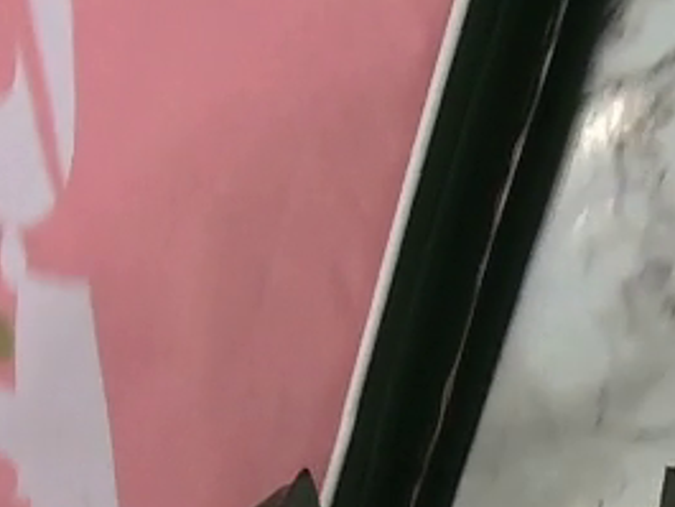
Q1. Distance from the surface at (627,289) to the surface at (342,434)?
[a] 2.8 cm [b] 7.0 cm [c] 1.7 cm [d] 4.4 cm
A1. [b]

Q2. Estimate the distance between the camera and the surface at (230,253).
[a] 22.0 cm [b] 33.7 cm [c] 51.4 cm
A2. [a]

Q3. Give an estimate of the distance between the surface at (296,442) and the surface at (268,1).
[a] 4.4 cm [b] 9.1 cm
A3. [b]

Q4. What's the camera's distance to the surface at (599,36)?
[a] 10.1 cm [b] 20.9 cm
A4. [b]

